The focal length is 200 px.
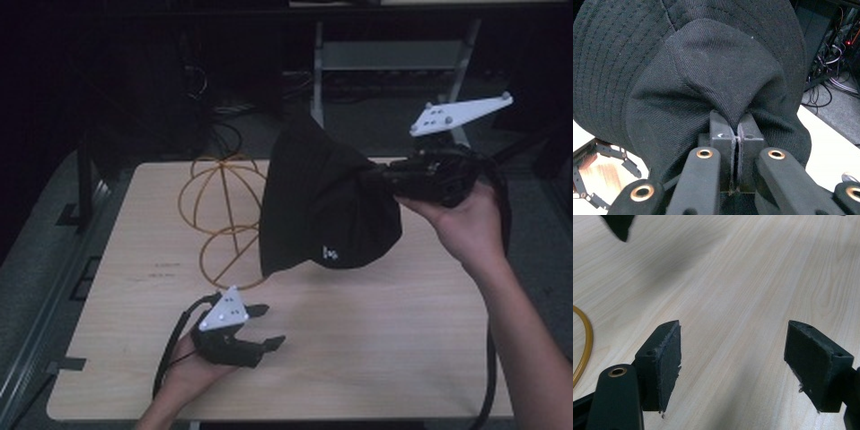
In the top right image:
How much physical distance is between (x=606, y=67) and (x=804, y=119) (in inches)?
19.41

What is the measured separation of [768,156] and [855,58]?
6.766 ft

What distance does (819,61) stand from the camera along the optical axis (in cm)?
152.0

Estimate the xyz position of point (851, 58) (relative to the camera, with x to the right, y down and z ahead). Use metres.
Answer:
(1.178, -0.427, 1.739)

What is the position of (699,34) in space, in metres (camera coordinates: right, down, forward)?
(-0.008, -0.033, 0.087)

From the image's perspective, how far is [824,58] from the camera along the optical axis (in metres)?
1.567

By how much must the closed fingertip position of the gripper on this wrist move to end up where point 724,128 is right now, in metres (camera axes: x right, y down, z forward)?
(-0.001, 0.000, -0.029)

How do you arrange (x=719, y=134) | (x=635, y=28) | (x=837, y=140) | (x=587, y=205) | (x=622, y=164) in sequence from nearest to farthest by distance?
(x=719, y=134), (x=635, y=28), (x=622, y=164), (x=587, y=205), (x=837, y=140)

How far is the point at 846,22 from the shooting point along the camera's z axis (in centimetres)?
150.3

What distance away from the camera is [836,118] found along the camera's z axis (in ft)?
4.835

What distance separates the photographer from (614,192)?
37.2cm

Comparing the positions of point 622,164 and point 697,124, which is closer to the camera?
point 697,124

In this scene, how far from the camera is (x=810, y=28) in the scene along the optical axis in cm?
130.4

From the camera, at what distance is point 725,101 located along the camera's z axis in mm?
88

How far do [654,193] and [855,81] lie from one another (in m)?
1.933

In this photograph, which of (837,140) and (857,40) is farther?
(857,40)

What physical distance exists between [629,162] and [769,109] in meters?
0.291

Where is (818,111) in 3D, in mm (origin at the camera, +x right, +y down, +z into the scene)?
(785, 31, 1516)

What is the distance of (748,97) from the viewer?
0.090 metres

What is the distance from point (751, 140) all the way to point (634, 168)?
30.1 centimetres

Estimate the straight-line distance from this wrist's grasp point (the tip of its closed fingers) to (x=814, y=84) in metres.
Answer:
1.729

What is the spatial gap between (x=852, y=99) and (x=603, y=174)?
1.828 metres

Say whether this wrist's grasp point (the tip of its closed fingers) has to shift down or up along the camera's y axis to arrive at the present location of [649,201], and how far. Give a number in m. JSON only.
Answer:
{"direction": "down", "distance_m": 0.017}

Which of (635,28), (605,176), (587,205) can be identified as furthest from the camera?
(605,176)

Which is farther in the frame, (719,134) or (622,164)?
(622,164)

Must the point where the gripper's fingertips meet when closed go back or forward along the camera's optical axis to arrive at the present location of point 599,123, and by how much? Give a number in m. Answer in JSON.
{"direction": "forward", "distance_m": 0.040}

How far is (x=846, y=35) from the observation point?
1629 millimetres
